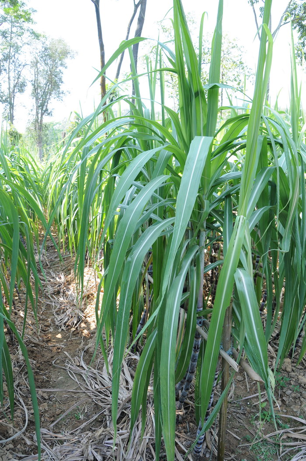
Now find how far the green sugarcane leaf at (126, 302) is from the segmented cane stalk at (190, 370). 0.62 meters
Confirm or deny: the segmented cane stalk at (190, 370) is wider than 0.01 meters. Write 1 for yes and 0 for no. 1
